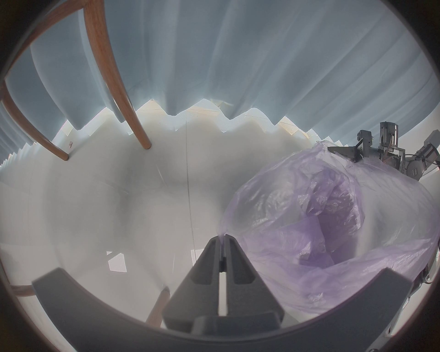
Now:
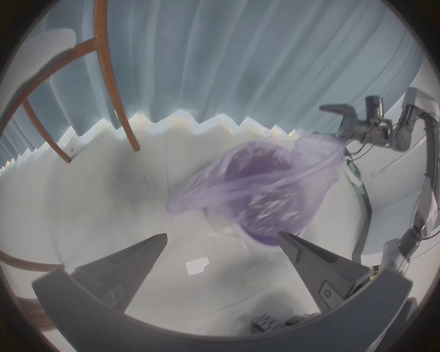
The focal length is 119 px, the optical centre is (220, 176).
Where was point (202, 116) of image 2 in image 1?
[235, 111]
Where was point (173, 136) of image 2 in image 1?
[195, 133]
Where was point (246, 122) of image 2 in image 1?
[281, 121]
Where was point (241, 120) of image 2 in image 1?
[278, 119]
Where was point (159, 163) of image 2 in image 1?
[177, 170]
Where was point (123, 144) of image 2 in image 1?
[130, 139]
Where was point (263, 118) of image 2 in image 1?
[302, 118]
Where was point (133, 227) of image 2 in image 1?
[146, 254]
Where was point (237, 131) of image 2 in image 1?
[270, 129]
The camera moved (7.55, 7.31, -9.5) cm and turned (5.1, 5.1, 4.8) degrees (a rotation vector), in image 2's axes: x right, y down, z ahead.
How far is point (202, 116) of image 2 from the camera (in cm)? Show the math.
In image 1: (235, 111)
Lens distortion: too large to triangulate
Depth ≈ 48.1 cm
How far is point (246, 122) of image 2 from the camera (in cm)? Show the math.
In image 1: (281, 121)
Lens distortion: too large to triangulate
Depth ≈ 68.8 cm
